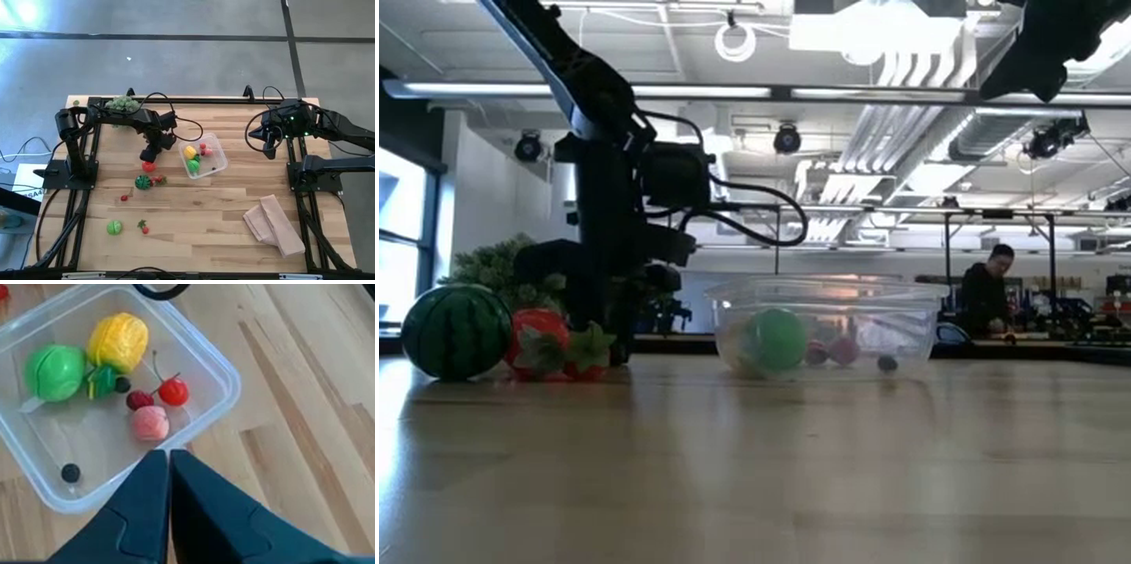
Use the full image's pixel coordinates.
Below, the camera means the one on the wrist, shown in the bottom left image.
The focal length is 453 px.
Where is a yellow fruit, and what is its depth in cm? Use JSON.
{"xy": [117, 340], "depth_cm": 39.1}
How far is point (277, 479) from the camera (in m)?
0.365
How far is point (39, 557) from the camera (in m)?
0.343
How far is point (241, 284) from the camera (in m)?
0.465
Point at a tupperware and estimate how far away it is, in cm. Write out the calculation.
Pixel: (11, 405)
Endpoints: (7, 447), (183, 317)
Span in the image = sqrt((183 - 7)^2 + (447 - 317)^2) = 219 px
True span ≈ 20.7 cm
Depth = focal length * true span / span in the image = 453 * 20.7 / 219 = 42.8 cm
